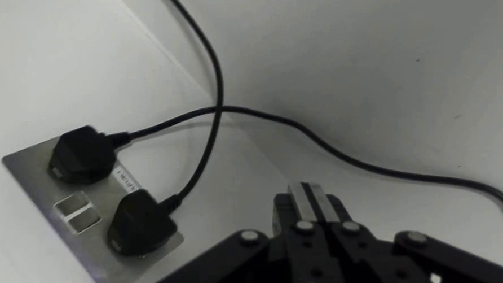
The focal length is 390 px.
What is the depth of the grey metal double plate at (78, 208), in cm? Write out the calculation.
Physical size ≈ 8.3 cm
Edges: (55, 230), (127, 172)
Size in pixels = sqrt((127 - 55)^2 + (230 - 172)^2) = 92 px
Depth = focal length * physical size / size in pixels = 390 * 8.3 / 92 = 35.2 cm
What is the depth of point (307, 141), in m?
0.428
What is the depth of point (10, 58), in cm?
37.8
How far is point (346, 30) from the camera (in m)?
0.360
